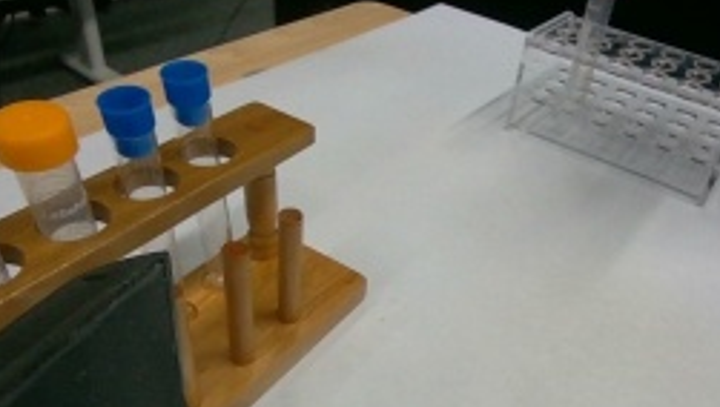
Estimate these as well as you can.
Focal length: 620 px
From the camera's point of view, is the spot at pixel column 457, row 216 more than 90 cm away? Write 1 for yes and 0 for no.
0
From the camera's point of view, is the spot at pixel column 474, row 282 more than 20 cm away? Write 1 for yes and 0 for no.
1
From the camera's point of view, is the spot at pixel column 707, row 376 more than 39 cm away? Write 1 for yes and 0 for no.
0
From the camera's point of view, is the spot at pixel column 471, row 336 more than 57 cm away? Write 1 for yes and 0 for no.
0
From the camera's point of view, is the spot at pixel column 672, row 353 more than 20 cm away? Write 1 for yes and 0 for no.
1
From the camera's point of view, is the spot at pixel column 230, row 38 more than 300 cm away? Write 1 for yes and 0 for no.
0
